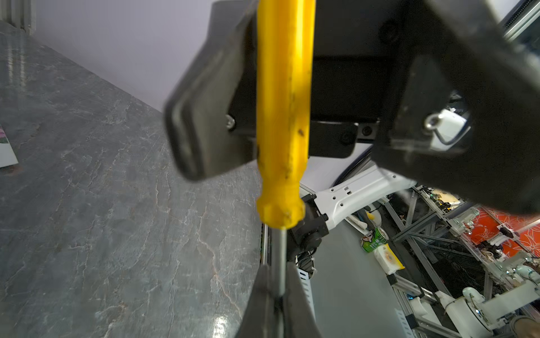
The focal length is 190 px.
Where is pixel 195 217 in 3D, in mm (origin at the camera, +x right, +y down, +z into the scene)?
(-153, 93, 375)

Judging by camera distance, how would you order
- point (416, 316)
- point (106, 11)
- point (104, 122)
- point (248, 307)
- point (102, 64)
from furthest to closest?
point (416, 316), point (102, 64), point (106, 11), point (104, 122), point (248, 307)

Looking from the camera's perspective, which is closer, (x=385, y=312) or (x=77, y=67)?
(x=77, y=67)

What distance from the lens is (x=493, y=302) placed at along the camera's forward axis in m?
0.636

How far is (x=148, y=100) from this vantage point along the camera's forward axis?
1.748 ft

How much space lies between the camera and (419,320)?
1.822ft

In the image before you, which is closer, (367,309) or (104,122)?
(104,122)

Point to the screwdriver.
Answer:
[281, 102]

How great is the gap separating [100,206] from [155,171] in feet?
0.375

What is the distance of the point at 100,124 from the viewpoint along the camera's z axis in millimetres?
392

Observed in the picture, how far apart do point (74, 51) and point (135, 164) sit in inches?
14.43

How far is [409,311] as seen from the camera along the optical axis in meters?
0.594

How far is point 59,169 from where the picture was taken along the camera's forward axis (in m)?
0.293

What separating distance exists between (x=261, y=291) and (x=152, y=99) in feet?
1.991

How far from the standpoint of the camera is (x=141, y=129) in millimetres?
448

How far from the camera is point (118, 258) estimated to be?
263mm

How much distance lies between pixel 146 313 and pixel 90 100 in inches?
16.99

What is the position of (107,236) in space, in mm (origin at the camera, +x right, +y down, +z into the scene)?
(-237, 94, 272)
